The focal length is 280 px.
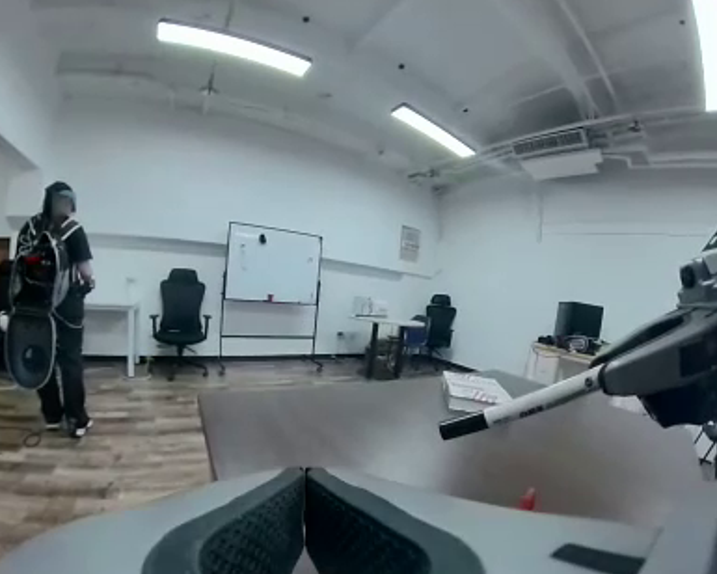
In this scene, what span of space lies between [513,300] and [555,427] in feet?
12.770

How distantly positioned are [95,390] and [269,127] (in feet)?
11.946

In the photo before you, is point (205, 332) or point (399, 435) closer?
point (399, 435)

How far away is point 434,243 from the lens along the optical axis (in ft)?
17.247

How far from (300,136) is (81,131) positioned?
2743 mm

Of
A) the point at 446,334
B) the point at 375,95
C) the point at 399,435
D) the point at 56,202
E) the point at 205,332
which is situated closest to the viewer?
the point at 399,435

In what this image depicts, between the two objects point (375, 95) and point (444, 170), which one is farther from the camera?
point (444, 170)

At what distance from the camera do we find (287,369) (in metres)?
3.297

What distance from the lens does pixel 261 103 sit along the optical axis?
3054mm

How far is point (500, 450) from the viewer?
0.464m

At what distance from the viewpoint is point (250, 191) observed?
330.6cm

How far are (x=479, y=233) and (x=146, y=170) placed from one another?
479.3cm

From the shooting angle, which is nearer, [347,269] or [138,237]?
[138,237]

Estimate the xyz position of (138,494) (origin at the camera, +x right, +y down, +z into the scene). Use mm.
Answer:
(-985, 944, 819)

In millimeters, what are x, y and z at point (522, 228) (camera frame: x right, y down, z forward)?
(2424, -903, 4051)

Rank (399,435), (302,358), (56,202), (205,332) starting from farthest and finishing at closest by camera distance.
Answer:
(302,358) > (205,332) > (56,202) > (399,435)

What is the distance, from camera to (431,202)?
16.987ft

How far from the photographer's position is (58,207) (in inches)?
43.36

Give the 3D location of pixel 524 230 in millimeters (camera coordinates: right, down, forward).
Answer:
(2433, -871, 4017)

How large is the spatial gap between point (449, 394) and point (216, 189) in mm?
3377

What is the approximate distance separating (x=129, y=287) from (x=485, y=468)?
11.486ft

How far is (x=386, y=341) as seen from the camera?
4.225 metres

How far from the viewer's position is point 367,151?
4.150 meters
